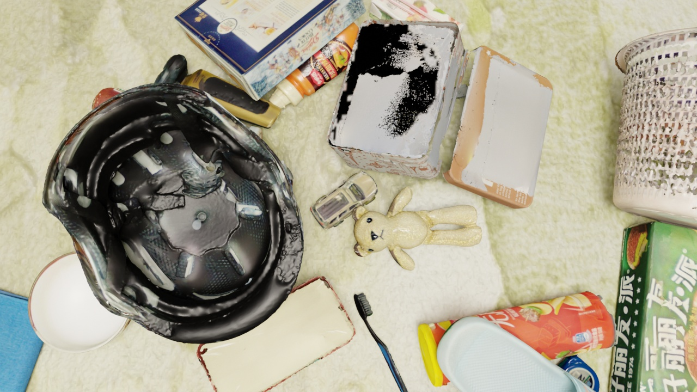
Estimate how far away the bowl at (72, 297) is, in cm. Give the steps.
Opposite edges: (44, 267), (106, 343)
True size ≈ 11.5 cm
Size in pixels = √((106 − 44)² + (343 − 267)²) = 98 px
Focal length ≈ 500 px
Distance = focal length × true size / size in pixels = 500 × 11.5 / 98 = 58.7 cm
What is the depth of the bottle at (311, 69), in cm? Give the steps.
Opposite edges: (270, 102), (358, 29)
True size ≈ 15.0 cm
Size in pixels = √((358 − 270)² + (102 − 29)²) = 114 px
Distance = focal length × true size / size in pixels = 500 × 15.0 / 114 = 65.8 cm
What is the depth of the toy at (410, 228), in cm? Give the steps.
Opposite edges: (356, 254), (474, 207)
True size ≈ 15.5 cm
Size in pixels = √((474 − 356)² + (254 − 207)²) = 127 px
Distance = focal length × true size / size in pixels = 500 × 15.5 / 127 = 61.0 cm
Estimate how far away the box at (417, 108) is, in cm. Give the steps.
Opposite edges: (344, 79), (545, 131)
True size ≈ 25.5 cm
Size in pixels = √((545 − 344)² + (131 − 79)²) = 208 px
Distance = focal length × true size / size in pixels = 500 × 25.5 / 208 = 61.3 cm
